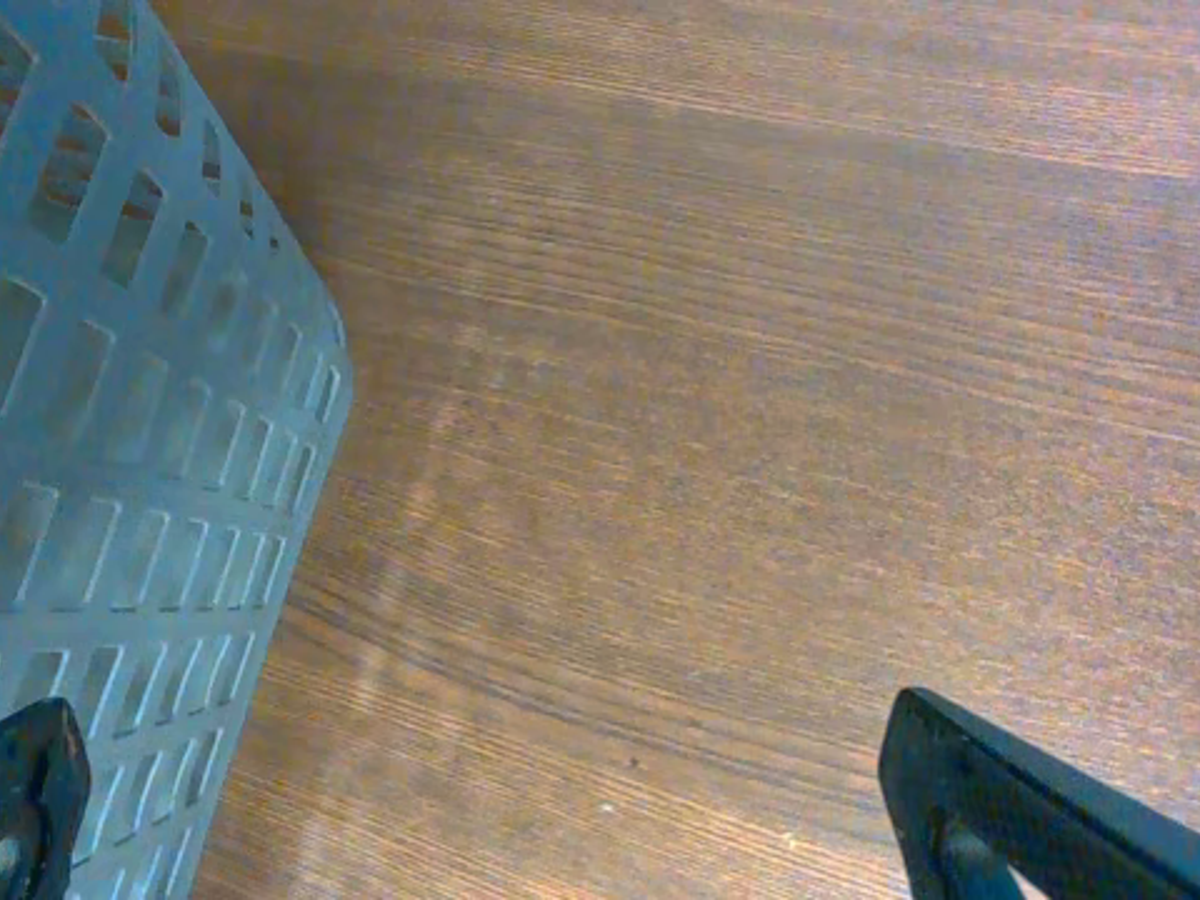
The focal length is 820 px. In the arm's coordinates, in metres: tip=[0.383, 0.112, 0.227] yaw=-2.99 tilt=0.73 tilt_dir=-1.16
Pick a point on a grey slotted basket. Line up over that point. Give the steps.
Grey slotted basket: at (18, 358)
Spot straight below the gripper: (621, 682)
Offset right in the image ≈ -0.099 m
Offset up in the image ≈ 0.065 m
Image right, in the arm's axes = (cos(yaw), sin(yaw)) = (cos(-2.99), sin(-2.99)) = (-0.989, -0.151)
Image up, in the arm's axes = (-sin(yaw), cos(yaw)) = (0.151, -0.989)
Move = offset right * image right + offset up * image up = -0.099 * (-0.989, -0.151) + 0.065 * (0.151, -0.989) = (0.108, -0.049) m
New position = tip + move = (0.383, 0.112) + (0.108, -0.049) = (0.491, 0.063) m
Distance to move = sqrt(0.108^2 + (-0.049)^2) = 0.119 m
Lined up before moving (within 0.02 m)? 0.119 >= 0.02, so no
